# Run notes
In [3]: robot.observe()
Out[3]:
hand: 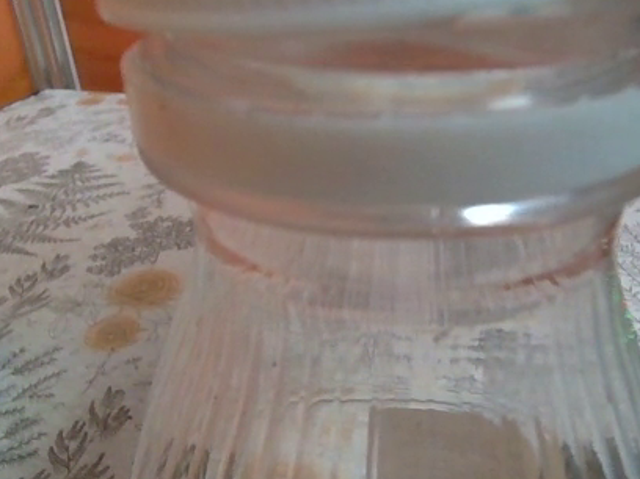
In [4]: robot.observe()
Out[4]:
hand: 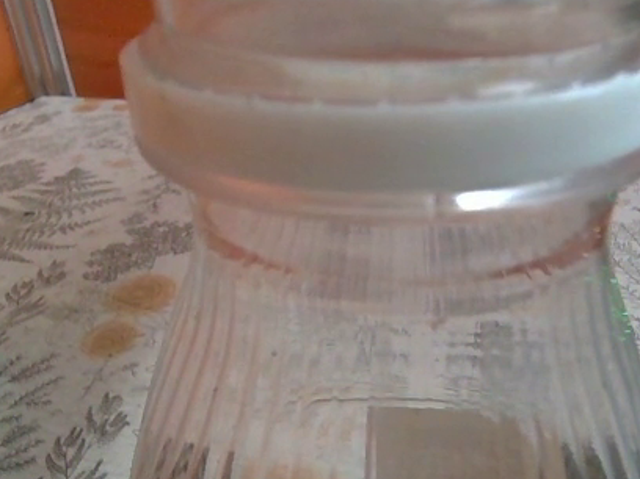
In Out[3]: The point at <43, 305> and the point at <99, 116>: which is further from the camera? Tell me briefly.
The point at <99, 116> is the more distant one.
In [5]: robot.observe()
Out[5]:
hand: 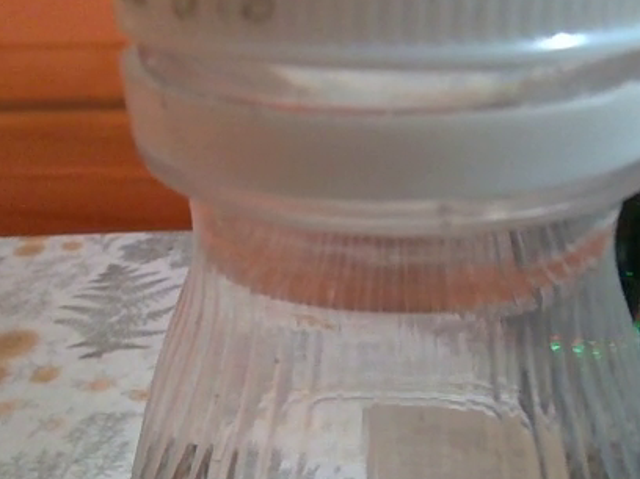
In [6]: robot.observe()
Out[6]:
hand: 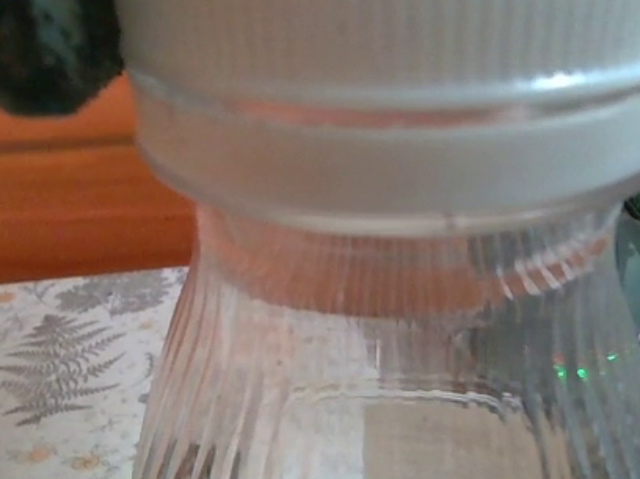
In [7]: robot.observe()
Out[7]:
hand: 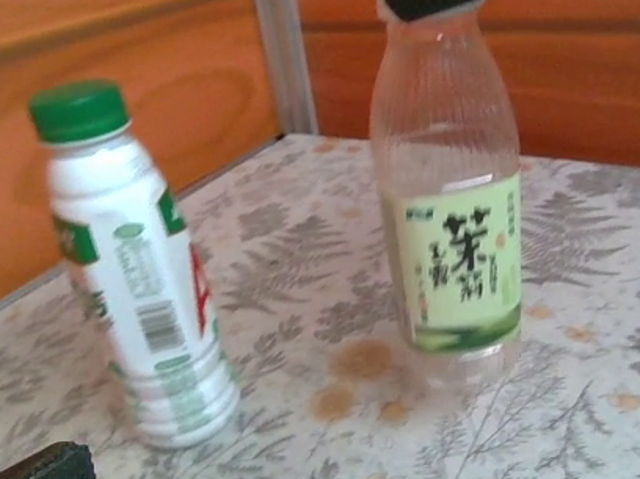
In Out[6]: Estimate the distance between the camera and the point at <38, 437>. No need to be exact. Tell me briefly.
It's 42 cm away.
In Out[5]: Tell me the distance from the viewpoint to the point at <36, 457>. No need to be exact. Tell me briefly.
Around 36 cm.
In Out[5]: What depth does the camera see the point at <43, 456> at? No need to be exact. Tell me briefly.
About 36 cm from the camera.
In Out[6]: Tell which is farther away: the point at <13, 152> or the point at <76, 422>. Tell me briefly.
The point at <13, 152> is further away.
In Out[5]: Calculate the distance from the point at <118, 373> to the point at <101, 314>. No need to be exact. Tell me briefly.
It comes to 9 cm.
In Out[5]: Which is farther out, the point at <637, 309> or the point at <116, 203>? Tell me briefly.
I think the point at <116, 203>.
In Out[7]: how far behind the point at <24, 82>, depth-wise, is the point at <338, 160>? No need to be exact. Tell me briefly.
The point at <338, 160> is farther by 13 cm.
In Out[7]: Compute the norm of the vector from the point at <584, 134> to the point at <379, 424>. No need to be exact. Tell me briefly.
Roughly 44 cm in a straight line.
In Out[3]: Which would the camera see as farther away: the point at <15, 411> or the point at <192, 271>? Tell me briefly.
The point at <192, 271> is the more distant one.
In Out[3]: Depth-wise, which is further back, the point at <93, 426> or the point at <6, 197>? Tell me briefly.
The point at <6, 197> is farther.
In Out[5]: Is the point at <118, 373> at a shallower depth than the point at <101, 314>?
Yes
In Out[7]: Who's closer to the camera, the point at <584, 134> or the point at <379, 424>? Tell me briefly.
The closer one is the point at <379, 424>.
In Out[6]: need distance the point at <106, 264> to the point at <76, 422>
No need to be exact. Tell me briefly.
I'd say 28 cm.
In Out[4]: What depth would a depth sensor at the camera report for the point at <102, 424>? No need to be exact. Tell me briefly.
Close to 27 cm.
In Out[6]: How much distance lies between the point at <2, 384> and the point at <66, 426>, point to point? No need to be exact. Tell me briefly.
I'd say 8 cm.
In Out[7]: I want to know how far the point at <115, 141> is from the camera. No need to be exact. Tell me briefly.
Close to 29 cm.
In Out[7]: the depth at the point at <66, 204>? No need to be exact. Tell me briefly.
That's 29 cm.
